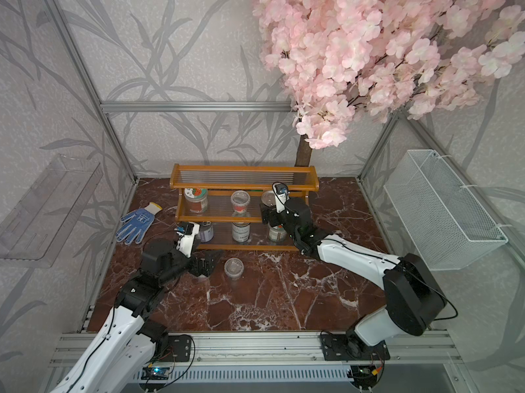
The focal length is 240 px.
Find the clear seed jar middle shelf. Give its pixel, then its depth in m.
(240, 199), 0.868 m
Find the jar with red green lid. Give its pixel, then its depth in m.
(197, 198), 0.843 m
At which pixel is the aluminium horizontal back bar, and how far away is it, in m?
(110, 107), 0.950 m
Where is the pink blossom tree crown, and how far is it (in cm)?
(328, 80), 51.6 cm
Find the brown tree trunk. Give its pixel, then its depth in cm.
(304, 155), 90.3 cm
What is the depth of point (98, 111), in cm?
95.2
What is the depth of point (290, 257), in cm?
95.3
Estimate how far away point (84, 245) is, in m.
0.90
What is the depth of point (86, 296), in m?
0.90
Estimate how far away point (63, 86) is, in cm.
78.8
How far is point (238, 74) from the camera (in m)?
0.90
